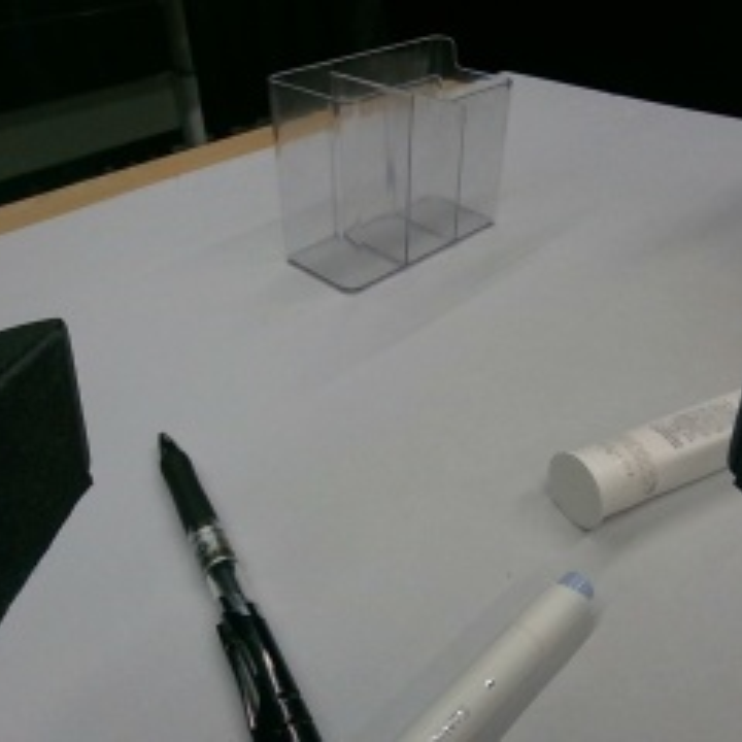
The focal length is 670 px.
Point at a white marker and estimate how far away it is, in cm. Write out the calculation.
Pixel: (508, 663)
Opposite edges: (486, 653), (532, 698)
Size in the image = sqrt((532 - 486)^2 + (698 - 653)^2) = 64 px
Actual size: about 1.8 cm
Depth = focal length * actual size / size in the image = 670 * 1.8 / 64 = 18.8 cm
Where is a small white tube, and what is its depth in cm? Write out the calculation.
Pixel: (644, 459)
Opposite edges: (637, 428), (660, 492)
Size in the image = sqrt((660 - 637)^2 + (492 - 428)^2) = 68 px
Actual size: about 2.3 cm
Depth = focal length * actual size / size in the image = 670 * 2.3 / 68 = 22.7 cm
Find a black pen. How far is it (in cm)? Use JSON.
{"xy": [230, 604], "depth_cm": 20.3}
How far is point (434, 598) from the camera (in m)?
0.211
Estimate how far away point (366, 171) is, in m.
0.343
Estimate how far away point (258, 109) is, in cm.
251.2
